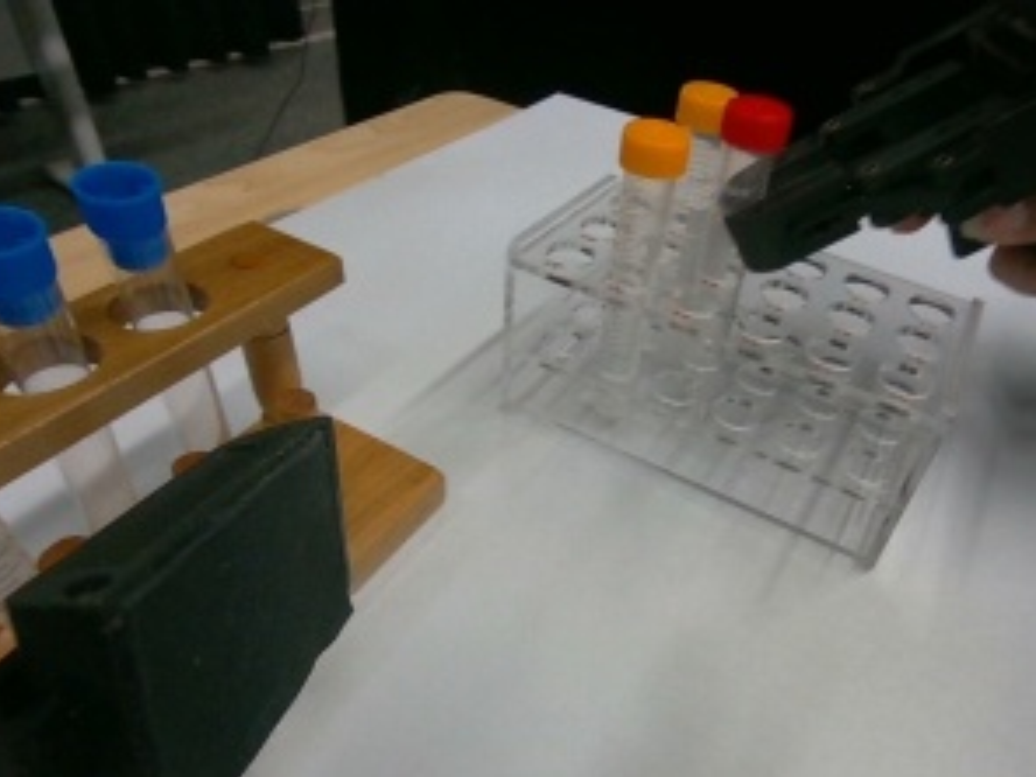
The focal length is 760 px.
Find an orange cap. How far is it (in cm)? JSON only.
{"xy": [656, 138], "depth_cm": 22.3}
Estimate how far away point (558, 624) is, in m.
0.23
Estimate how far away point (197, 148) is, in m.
1.74
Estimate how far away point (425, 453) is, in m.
0.28
